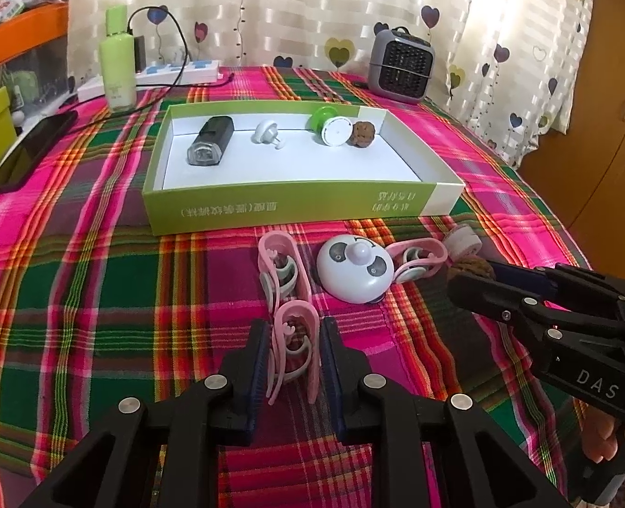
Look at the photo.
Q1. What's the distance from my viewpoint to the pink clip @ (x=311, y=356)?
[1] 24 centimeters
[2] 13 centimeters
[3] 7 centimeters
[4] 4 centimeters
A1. [2]

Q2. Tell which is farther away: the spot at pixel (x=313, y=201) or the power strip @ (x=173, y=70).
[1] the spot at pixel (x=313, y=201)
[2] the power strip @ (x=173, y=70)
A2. [2]

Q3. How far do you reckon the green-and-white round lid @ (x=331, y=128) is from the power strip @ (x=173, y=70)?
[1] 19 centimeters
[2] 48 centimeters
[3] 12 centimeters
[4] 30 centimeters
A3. [4]

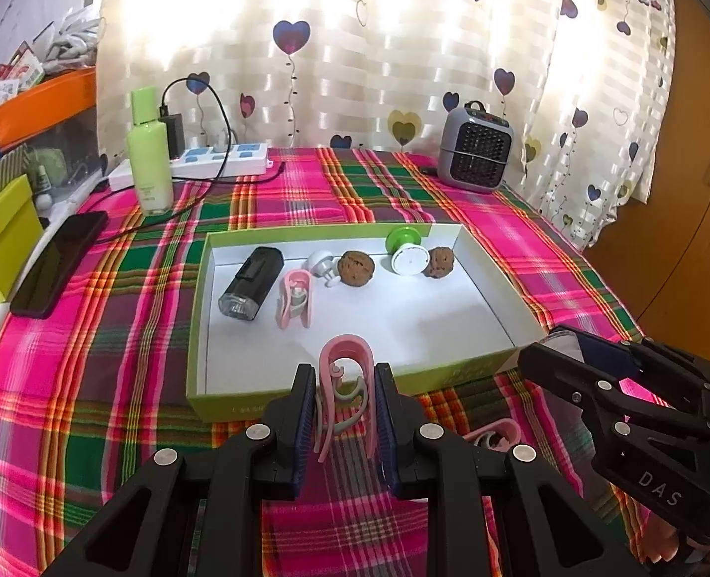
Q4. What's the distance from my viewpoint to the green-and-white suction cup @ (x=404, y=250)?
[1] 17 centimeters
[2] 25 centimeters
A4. [2]

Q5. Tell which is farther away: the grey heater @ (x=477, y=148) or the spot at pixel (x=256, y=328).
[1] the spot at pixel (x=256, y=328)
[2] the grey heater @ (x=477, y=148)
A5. [2]

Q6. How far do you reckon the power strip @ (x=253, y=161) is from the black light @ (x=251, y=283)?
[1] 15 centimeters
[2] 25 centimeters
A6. [2]

